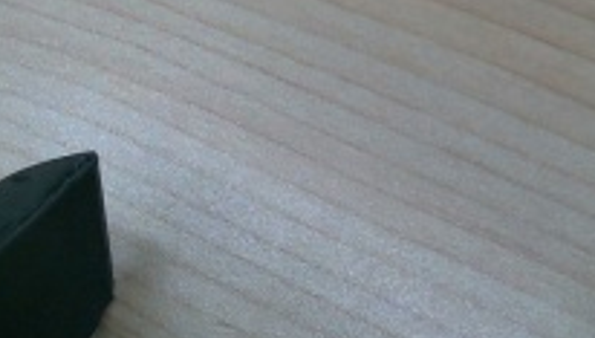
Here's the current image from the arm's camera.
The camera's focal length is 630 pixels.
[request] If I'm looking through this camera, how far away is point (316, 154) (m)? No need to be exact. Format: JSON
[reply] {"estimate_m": 0.11}
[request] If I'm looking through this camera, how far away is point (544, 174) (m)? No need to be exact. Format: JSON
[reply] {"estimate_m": 0.10}
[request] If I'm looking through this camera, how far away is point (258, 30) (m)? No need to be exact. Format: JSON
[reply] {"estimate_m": 0.12}
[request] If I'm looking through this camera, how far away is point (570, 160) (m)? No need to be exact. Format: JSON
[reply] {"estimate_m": 0.10}
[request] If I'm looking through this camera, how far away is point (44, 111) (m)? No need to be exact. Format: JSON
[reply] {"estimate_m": 0.12}
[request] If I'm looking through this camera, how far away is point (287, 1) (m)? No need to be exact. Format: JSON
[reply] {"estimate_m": 0.12}
